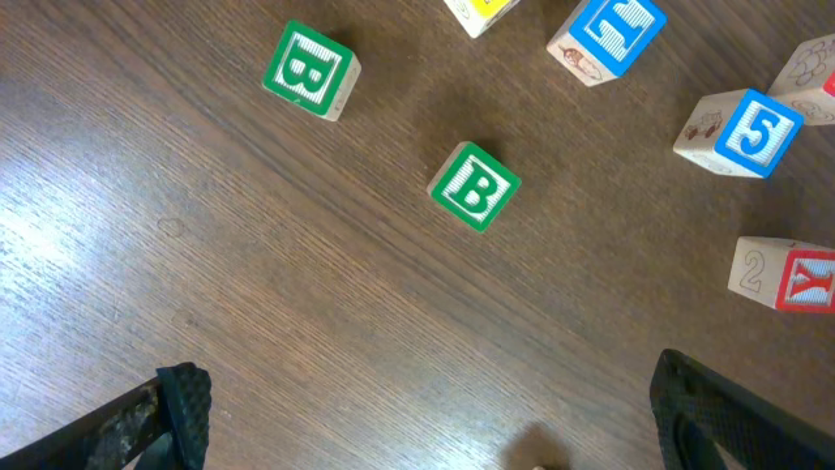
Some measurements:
You point straight at the green block at (x=474, y=184) after moving 1 inch right and 0 inches up.
Taken left-right from the claw, the pale block at (x=784, y=268) is located 7 inches right.
In the pointing direction, the distance still to close between the jaws and the green block at (x=474, y=184) is 4 inches.
